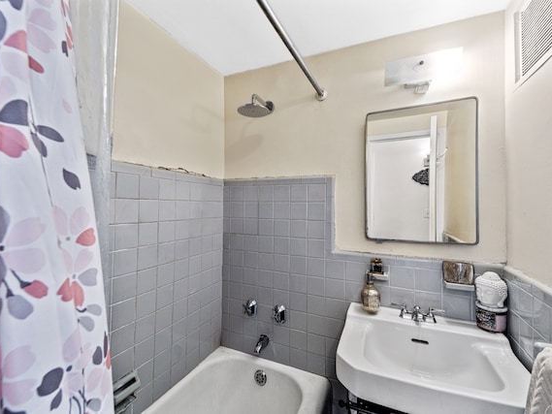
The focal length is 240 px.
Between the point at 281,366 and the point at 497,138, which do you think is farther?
the point at 281,366

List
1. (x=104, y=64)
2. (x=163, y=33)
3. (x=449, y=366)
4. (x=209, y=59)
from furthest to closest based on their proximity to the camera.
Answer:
1. (x=209, y=59)
2. (x=163, y=33)
3. (x=449, y=366)
4. (x=104, y=64)

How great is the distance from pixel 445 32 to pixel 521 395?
4.65 feet

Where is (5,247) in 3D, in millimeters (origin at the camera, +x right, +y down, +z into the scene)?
(-311, 47, 273)

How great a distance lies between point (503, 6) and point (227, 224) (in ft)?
5.52

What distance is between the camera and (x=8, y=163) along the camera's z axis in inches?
10.8

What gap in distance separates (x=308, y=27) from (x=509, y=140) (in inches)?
40.1

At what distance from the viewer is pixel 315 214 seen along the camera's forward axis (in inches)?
52.7

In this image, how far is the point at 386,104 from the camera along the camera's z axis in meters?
1.22

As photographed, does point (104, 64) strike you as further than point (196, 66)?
No

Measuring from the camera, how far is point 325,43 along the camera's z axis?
128 centimetres

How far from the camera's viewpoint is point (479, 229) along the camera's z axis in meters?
1.06

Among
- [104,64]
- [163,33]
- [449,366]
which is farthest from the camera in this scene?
[163,33]

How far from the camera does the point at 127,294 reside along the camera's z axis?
100 centimetres

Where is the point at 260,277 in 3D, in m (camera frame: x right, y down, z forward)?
(-0.09, 0.43, 1.45)

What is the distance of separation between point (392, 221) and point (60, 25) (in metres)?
1.27

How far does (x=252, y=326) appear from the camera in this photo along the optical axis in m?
1.46

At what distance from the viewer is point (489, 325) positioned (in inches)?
38.3

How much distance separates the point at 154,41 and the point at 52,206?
3.80 ft

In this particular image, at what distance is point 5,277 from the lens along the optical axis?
0.27 m

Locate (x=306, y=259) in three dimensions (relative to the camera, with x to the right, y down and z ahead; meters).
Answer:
(0.17, 0.29, 1.35)

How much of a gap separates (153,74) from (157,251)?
834 mm

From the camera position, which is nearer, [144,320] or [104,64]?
[104,64]
